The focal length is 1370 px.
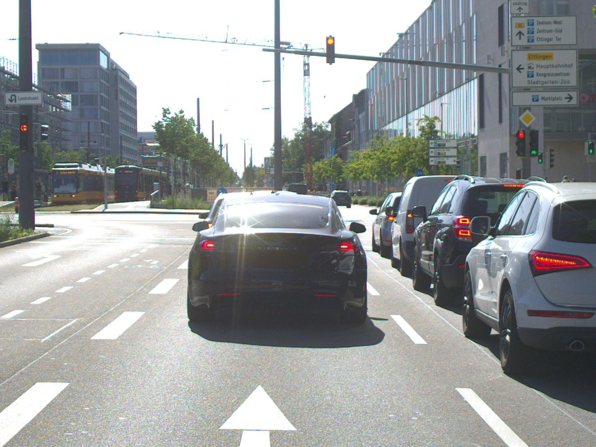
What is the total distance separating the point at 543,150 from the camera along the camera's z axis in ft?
251

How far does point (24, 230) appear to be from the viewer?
37629 millimetres

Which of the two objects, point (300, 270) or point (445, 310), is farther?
point (445, 310)

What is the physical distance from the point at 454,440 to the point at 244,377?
2787mm

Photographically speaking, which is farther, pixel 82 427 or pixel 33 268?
pixel 33 268

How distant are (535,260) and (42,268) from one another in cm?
1451

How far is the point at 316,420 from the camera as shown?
29.1 ft

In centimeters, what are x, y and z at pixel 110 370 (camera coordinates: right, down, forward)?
(-153, 119, 1120)

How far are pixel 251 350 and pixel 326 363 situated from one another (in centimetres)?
106

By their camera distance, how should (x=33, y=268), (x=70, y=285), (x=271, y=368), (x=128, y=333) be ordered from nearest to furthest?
(x=271, y=368)
(x=128, y=333)
(x=70, y=285)
(x=33, y=268)

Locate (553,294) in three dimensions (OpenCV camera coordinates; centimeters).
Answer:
(200, 55, 1073)

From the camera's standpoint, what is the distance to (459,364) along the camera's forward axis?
11961mm

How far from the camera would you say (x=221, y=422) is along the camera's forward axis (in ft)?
29.0

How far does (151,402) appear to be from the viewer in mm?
9574

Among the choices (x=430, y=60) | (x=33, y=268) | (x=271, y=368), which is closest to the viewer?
(x=271, y=368)

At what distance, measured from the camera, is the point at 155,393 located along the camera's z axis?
9967 millimetres

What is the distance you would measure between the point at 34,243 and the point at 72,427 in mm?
24764

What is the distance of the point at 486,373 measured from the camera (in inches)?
453

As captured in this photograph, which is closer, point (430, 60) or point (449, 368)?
point (449, 368)

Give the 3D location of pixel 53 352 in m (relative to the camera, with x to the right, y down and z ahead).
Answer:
(-2.20, 1.15, 12.29)

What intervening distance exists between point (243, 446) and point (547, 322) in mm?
3625

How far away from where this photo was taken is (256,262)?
14478 millimetres

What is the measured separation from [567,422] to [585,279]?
1.82 metres
